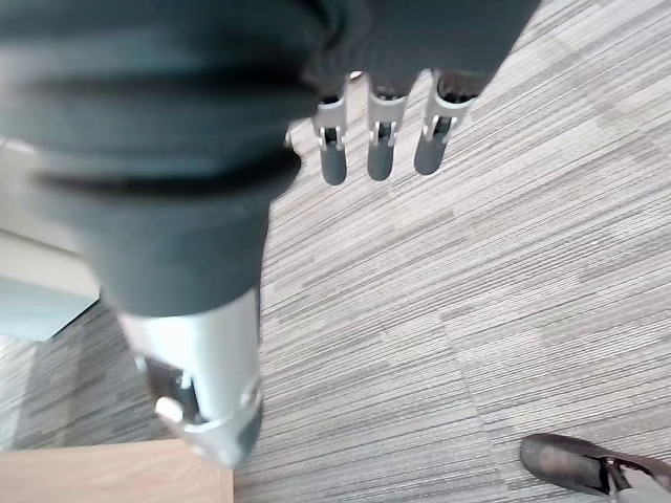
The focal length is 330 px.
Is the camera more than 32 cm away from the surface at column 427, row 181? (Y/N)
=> Y
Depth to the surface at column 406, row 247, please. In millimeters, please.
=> Roughly 716 mm
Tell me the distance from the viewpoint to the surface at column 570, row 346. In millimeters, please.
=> Roughly 500 mm
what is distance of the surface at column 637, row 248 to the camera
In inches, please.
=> Roughly 19.4 in
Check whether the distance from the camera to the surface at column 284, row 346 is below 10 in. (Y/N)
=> N
